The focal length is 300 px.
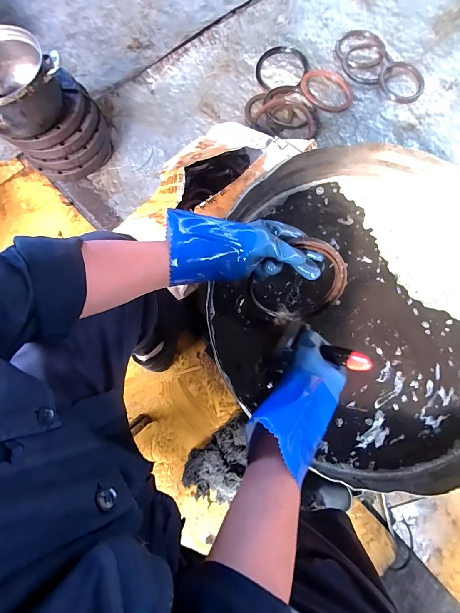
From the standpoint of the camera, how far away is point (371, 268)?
556 millimetres

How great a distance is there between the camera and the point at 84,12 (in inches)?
41.46

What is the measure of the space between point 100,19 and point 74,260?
3.933 ft

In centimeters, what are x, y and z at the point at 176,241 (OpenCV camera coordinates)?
(-6.4, -7.8, 36.3)

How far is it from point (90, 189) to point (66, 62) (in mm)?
490

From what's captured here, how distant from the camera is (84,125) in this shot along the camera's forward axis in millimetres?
784

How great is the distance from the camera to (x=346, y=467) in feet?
1.590

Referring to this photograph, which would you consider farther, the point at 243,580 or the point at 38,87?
the point at 38,87

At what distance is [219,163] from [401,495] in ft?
3.214

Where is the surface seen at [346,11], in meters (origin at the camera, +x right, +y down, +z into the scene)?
(0.382, -0.970, 0.958)

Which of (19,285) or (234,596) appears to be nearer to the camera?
(234,596)

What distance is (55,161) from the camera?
80.5cm

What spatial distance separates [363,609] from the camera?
1.162ft

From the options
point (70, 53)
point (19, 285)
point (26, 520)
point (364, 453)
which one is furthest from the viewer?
point (70, 53)

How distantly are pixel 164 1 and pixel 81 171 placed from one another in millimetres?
667

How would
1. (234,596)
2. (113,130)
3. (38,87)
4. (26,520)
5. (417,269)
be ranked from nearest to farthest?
1. (26,520)
2. (234,596)
3. (417,269)
4. (38,87)
5. (113,130)

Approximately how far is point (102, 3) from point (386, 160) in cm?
117.4

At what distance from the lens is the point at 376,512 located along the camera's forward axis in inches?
28.83

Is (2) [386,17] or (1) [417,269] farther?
(2) [386,17]

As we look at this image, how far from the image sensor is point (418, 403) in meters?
0.506

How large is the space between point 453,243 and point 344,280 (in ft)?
0.805

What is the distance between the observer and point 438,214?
1.753 ft

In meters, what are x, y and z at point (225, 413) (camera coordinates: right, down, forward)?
(-0.010, 0.278, 0.787)
